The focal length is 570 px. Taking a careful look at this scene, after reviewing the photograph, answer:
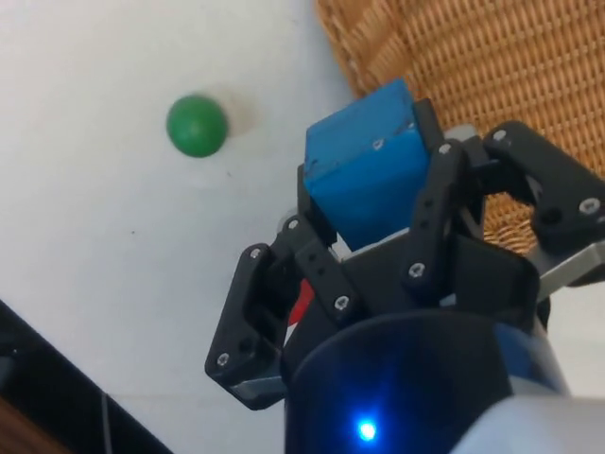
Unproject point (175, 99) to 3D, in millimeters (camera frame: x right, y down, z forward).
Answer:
(-95, -101, 426)

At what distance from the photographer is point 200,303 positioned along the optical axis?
573 millimetres

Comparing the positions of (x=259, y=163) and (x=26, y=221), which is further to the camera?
(x=26, y=221)

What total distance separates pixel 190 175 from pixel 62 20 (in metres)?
0.142

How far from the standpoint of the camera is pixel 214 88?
1.374ft

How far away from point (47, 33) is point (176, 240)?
0.197 meters

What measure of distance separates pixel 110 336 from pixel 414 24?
0.443 meters

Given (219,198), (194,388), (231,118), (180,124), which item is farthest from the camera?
(194,388)

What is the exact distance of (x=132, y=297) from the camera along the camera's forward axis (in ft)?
1.878

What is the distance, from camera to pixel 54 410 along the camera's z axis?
2.723ft

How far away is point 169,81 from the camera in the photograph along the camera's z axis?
41.8 centimetres

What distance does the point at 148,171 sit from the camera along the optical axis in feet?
1.545

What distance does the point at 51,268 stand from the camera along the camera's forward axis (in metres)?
0.552

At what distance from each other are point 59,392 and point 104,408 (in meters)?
0.065

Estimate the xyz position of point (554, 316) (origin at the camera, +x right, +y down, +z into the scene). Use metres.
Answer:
(0.238, 0.075, 0.552)

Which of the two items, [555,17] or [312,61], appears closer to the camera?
[555,17]

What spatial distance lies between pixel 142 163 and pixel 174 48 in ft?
0.343

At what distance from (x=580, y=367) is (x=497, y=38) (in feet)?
1.263

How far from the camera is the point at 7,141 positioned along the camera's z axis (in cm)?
46.0

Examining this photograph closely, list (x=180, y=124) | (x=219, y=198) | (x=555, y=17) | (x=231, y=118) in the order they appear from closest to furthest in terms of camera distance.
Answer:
1. (x=555, y=17)
2. (x=180, y=124)
3. (x=231, y=118)
4. (x=219, y=198)

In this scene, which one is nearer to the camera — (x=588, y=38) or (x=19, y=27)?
(x=588, y=38)

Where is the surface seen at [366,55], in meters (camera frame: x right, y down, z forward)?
(0.037, -0.108, 0.344)

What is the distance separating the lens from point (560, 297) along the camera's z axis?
21.08 inches
